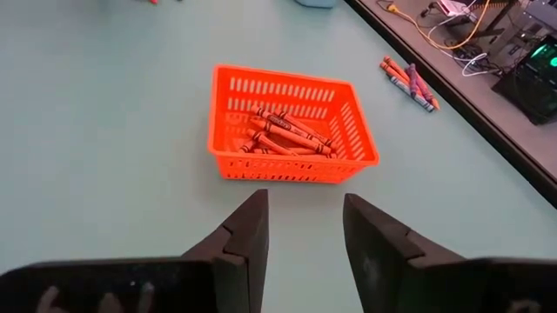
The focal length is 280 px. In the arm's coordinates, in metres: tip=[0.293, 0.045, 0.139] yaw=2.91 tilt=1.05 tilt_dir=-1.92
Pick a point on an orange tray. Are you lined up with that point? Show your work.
Orange tray: at (291, 123)
Spot straight below the gripper: (258, 293)
Error right in the picture ≈ 0.025 m
Error up in the picture ≈ 0.169 m
Picture right, in the arm's axes = (cos(yaw), sin(yaw)) = (cos(2.91), sin(2.91)) = (-0.973, 0.230)
Picture up, in the arm's axes = (-sin(yaw), cos(yaw)) = (-0.230, -0.973)
Move = error right × picture right + error up × picture up = 0.025 × (-0.973, 0.230) + 0.169 × (-0.230, -0.973) = (-0.063, -0.159) m
Target = tip + move = (0.293, 0.045) + (-0.063, -0.159) = (0.230, -0.114) m
Length of the move = √((-0.063)² + (-0.159)²) = 0.171 m
Lined up (within 0.02 m)? 0.171 ≥ 0.02, so no
